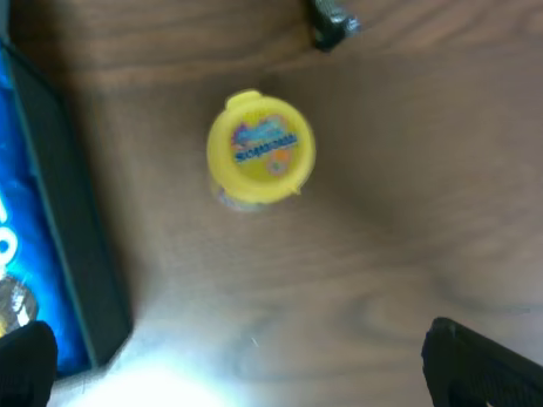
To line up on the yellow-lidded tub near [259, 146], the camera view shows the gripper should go up.
